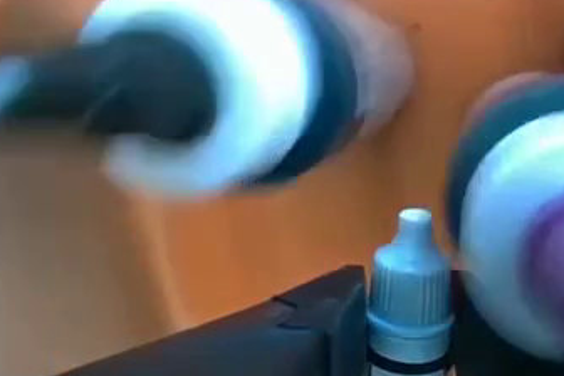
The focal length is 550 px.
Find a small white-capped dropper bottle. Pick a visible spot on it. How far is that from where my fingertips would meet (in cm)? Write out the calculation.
Where the fingertips would meet: pixel (414, 288), depth ≈ 10.9 cm
Small white-capped dropper bottle: pixel (408, 334), depth ≈ 9.2 cm
Forward = object depth - fingertip depth = 9.2 - 10.9 = -1.7 cm
Right of the fingertips ≈ -0.3 cm
Down from the fingertips ≈ 0.5 cm
Straight-line distance = √(forward² + right² + down²) = √((-1.7)² + (-0.3)² + 0.5²) = 1.8 cm
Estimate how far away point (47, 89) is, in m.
0.06
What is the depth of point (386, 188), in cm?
16.3
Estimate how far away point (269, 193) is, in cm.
17.2
